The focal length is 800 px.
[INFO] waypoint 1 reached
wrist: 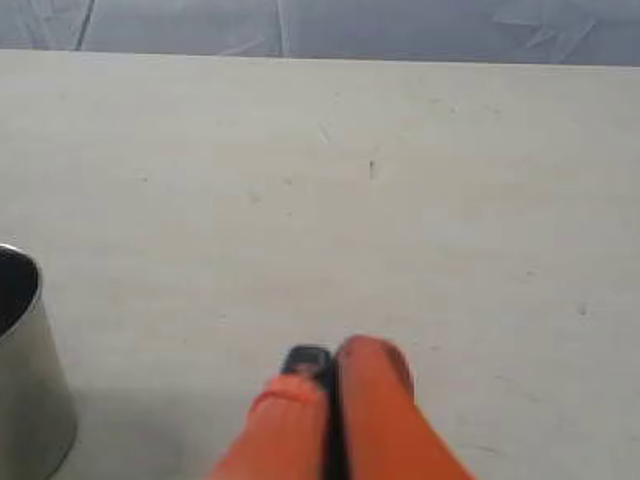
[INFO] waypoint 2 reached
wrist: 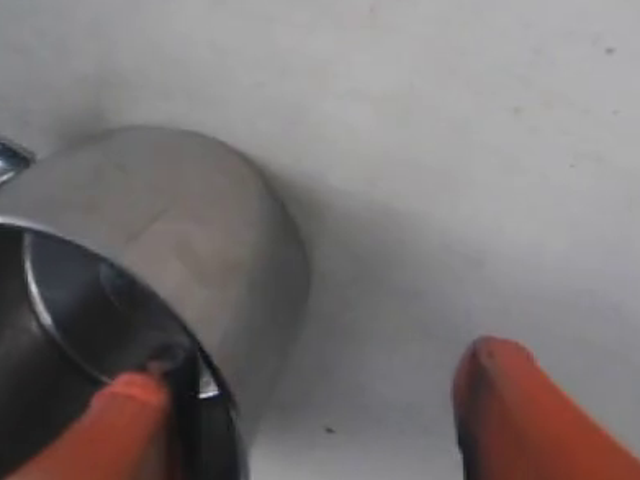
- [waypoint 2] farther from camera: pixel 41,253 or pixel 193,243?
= pixel 41,253
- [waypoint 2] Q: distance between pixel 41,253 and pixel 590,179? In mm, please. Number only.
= 140
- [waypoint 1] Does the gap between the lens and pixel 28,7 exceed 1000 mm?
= No.
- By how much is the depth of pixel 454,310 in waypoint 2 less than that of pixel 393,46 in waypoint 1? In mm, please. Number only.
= 547
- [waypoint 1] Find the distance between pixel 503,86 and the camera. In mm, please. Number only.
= 618
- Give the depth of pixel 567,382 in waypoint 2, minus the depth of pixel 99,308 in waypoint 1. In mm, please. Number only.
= -230
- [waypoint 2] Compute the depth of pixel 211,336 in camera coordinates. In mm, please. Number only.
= 136
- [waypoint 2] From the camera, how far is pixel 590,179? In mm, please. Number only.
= 185
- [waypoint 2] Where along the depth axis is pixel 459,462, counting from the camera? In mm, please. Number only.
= 216
